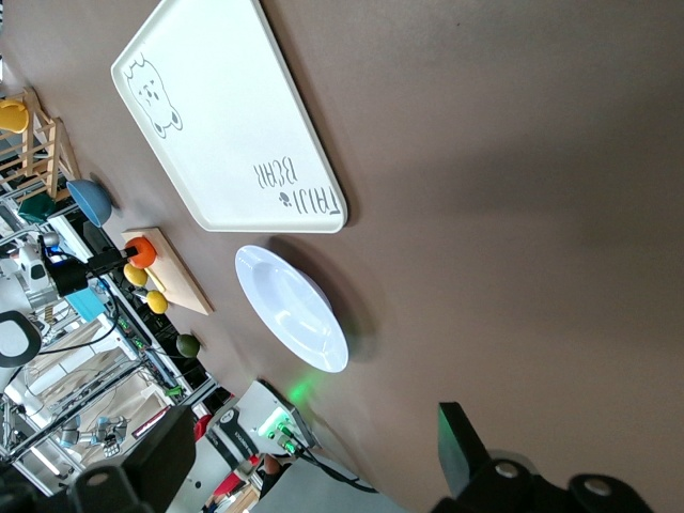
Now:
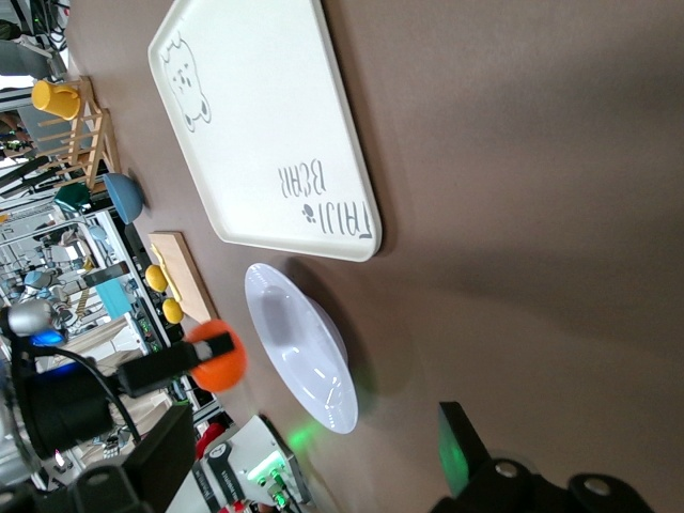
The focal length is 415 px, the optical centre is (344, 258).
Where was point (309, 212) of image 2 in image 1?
[285, 198]
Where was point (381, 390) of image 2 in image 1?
[363, 332]
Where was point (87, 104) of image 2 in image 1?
[35, 115]
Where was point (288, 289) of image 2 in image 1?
[275, 262]
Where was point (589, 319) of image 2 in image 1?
[495, 250]
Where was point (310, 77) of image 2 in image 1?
[273, 94]
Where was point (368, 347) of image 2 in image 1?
[348, 299]
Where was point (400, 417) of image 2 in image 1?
[381, 349]
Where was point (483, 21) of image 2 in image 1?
[398, 60]
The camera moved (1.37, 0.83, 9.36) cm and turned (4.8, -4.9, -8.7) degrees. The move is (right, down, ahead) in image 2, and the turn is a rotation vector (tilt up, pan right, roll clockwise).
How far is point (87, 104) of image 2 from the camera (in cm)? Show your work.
In image 1: (35, 115)
Lens distortion: small
With the camera's turn undone = (35, 115) rotated by (-4.8, 4.9, 8.7) degrees = (114, 121)
Parallax in x = 114 − 87 = 27 px
Pixels from centre = 114 − 344 = -230 px
Depth = (focal length × move right − pixels from centre × move ahead) ÷ parallax = (415 × 1.37 − (-230) × 9.36) ÷ 27 = (568.55 − (-2152.8)) ÷ 27 = 2721.35 ÷ 27 = 100.8 cm
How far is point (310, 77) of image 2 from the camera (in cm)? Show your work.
In image 1: (273, 94)
Lens distortion: small
With the camera's turn undone = (273, 94) rotated by (-4.8, 4.9, 8.7) degrees = (332, 128)
Parallax in y = 128 − 77 = 51 px
Pixels from centre = 128 − 258 = -130 px
Depth = (focal length × move down − pixels from centre × move ahead) ÷ parallax = (415 × 0.83 − (-130) × 9.36) ÷ 51 = (344.45 − (-1216.8)) ÷ 51 = 1561.25 ÷ 51 = 30.6 cm
